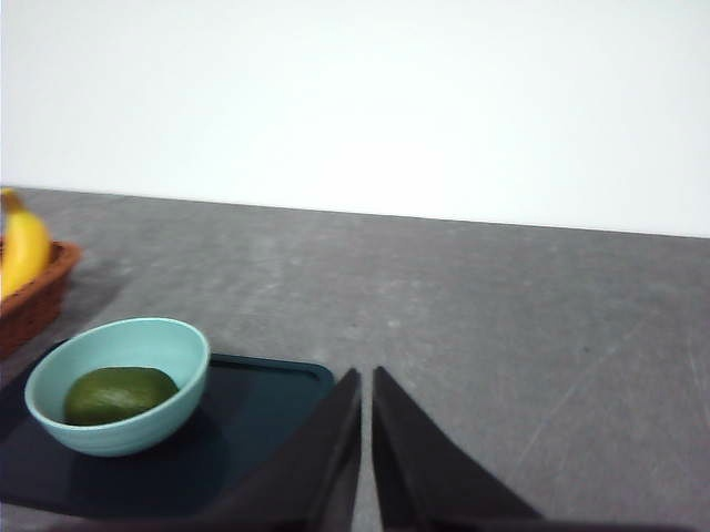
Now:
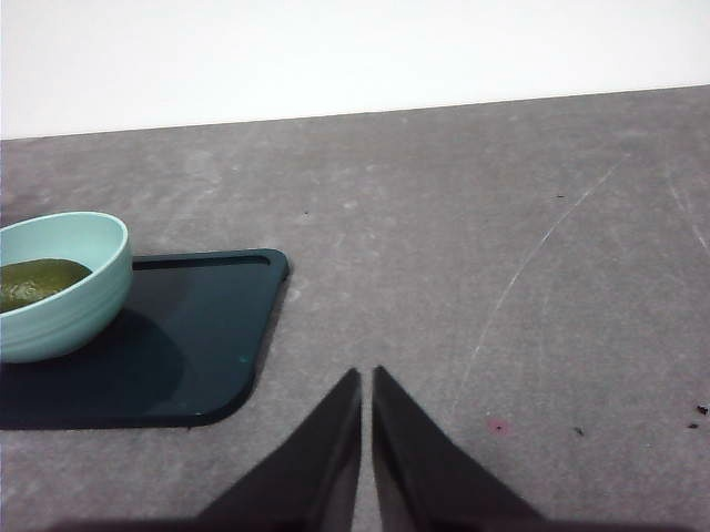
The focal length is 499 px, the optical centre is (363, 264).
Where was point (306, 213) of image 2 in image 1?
[354, 326]
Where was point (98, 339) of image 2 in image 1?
[168, 436]
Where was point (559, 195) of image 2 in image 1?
[586, 348]
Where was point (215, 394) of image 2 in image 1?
hidden
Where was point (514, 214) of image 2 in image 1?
[542, 362]
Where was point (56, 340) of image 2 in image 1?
[140, 443]
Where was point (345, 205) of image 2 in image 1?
[389, 323]
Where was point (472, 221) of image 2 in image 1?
[502, 363]
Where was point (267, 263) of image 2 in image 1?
[316, 379]
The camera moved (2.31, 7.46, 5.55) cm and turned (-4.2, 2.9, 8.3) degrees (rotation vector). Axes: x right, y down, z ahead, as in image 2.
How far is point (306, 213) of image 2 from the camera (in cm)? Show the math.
Match in image 1: (354, 326)
Lens distortion: small
Corrected for the turn = (354, 326) rotated by (4.2, -2.9, -8.3) degrees = (335, 292)
Parallax in y = 292 - 213 = 79 px
Pixels from centre = 292 - 264 = 28 px
Depth = (focal length × move down - pixels from centre × move ahead) / parallax = (499 × 7.46 - 28 × 5.55) / 79 = (3722.54 - 155.4) / 79 = 3567.14 / 79 = 45.2 cm
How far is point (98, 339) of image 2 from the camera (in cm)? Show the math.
Match in image 1: (168, 436)
Lens distortion: small
Corrected for the turn = (168, 436) rotated by (4.2, -2.9, -8.3) degrees = (168, 427)
Parallax in y = 427 - 339 = 88 px
Pixels from centre = 427 - 264 = 163 px
Depth = (focal length × move down - pixels from centre × move ahead) / parallax = (499 × 7.46 - 163 × 5.55) / 88 = (3722.54 - 904.65) / 88 = 2817.89 / 88 = 32.0 cm
